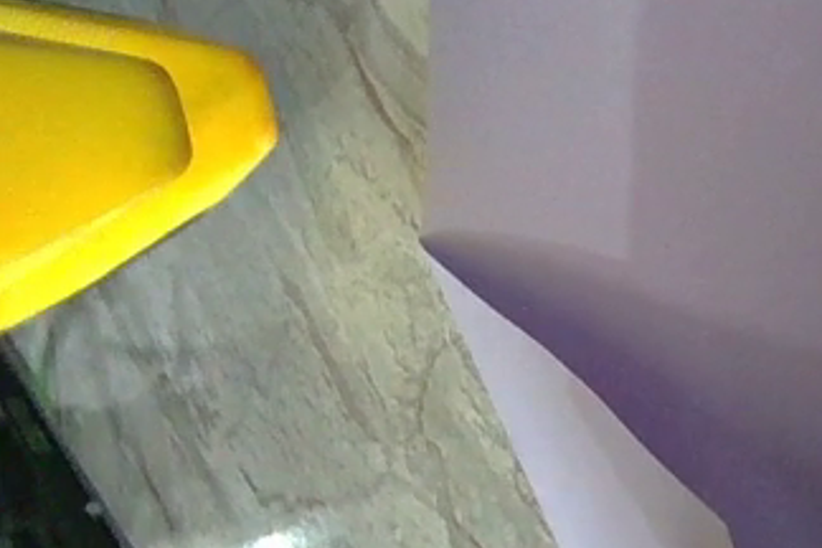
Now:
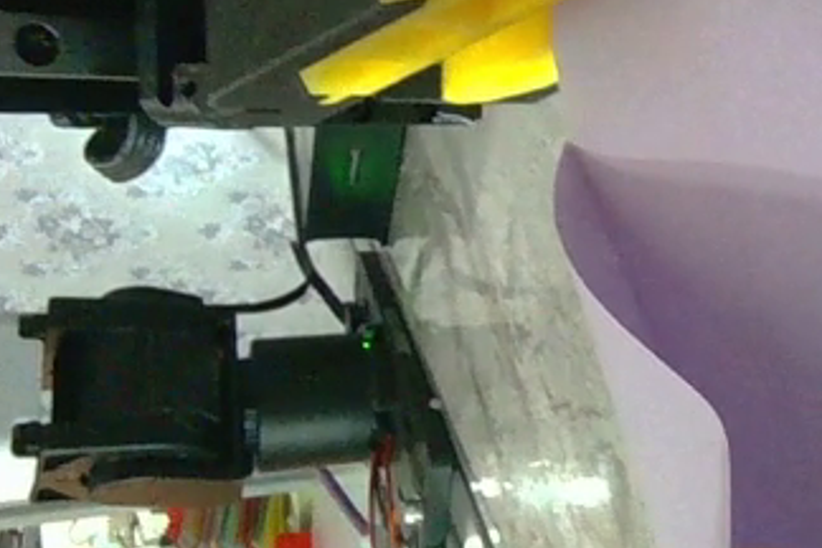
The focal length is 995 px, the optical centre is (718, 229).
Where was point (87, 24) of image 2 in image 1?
out of view
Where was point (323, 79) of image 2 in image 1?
moved
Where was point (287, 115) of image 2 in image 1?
out of view
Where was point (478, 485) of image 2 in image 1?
out of view
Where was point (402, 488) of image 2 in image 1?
out of view
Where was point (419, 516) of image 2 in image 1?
out of view
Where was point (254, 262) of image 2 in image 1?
out of view
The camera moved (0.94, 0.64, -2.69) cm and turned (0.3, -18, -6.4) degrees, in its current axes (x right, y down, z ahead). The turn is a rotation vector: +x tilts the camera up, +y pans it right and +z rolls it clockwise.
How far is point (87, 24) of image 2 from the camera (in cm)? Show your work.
In image 1: out of view, so can't triangulate
Estimated depth ≈ 14.7 cm
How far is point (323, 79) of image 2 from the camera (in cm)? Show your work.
In image 1: it moved, so can't triangulate
Estimated depth ≈ 13.6 cm
